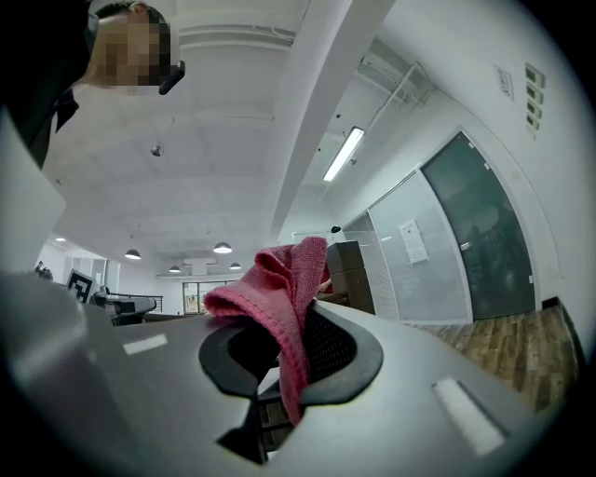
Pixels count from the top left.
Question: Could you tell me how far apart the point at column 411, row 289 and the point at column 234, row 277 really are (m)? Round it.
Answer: 6.95 metres

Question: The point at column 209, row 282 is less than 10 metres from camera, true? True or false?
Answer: true

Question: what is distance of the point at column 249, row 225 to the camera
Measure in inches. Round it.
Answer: 182 inches

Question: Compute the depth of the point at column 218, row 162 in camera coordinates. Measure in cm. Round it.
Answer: 244 centimetres

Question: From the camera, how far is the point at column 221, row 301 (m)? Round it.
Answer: 0.08 metres

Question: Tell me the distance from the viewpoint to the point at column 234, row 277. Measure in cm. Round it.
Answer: 645 centimetres

